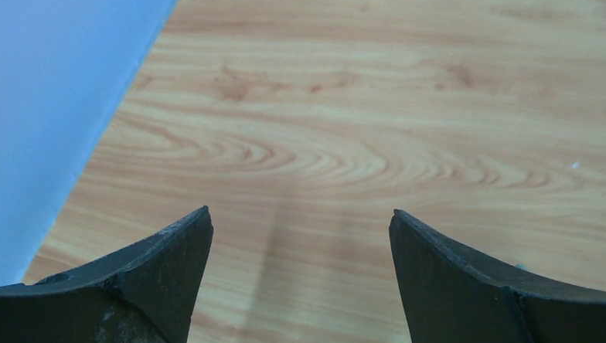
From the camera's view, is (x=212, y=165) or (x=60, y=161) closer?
(x=212, y=165)

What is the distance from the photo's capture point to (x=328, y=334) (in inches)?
7.47

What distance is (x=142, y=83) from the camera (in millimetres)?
311

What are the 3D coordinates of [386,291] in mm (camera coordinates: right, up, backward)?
(49, -71, -195)

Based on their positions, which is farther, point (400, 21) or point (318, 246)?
point (400, 21)

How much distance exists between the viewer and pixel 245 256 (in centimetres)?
21.9

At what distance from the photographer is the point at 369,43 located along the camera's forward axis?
0.938 ft

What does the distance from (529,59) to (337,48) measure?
0.149 meters

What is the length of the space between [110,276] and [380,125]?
0.208m

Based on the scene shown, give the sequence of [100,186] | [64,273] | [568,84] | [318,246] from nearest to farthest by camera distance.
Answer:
1. [64,273]
2. [318,246]
3. [568,84]
4. [100,186]

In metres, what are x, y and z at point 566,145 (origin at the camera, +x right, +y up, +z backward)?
(0.173, 0.017, -0.217)

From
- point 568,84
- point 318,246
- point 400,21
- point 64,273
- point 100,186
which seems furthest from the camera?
point 400,21

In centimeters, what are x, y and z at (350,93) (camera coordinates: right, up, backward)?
(3.8, 6.1, -26.5)

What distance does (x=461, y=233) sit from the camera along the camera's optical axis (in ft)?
0.667

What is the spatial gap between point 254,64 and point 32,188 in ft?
0.697

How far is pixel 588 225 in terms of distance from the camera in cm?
19.3

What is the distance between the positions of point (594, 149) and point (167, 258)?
10.18 inches

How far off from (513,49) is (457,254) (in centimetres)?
23.4

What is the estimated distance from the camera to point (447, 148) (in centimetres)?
23.0

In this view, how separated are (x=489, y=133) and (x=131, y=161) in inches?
10.76

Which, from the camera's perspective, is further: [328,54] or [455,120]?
[328,54]

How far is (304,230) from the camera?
0.725 feet

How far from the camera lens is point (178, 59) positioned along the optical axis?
1.040 feet
